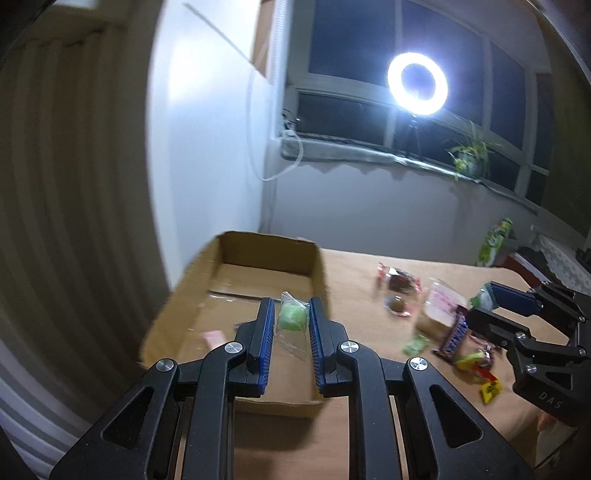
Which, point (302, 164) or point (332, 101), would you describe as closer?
point (302, 164)

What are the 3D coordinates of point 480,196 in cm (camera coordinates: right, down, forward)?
(85.8, -22.6, 75.1)

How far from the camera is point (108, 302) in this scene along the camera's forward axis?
242 millimetres

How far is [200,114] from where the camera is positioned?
0.778 feet

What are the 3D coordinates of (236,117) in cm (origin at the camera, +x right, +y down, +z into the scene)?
(-10.5, -24.6, 37.8)

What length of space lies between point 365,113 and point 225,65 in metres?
1.368

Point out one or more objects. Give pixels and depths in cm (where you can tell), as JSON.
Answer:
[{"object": "potted plant", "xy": [468, 157], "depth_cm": 65.5}, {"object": "pale green round sweet", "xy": [291, 319], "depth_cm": 11.1}, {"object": "brown round sweet", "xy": [397, 305], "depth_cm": 31.8}, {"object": "lit ring light", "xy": [417, 84]}, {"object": "tan worktop", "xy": [355, 281], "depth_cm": 38.2}, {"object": "red-ended wrapped sweet", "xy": [399, 281], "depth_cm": 35.7}]

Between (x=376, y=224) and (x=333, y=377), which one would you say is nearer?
(x=333, y=377)

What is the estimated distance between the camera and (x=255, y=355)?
0.245ft

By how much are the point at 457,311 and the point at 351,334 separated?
0.487 feet

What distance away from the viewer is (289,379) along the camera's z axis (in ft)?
0.689

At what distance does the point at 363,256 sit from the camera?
45.5 centimetres

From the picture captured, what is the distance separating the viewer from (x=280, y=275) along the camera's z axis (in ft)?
1.217

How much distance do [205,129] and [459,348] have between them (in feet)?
1.476

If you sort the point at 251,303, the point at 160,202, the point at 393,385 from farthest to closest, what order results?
the point at 251,303 → the point at 160,202 → the point at 393,385

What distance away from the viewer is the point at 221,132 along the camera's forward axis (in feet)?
1.062

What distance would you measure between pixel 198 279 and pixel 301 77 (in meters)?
1.477

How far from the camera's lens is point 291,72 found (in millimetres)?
1174
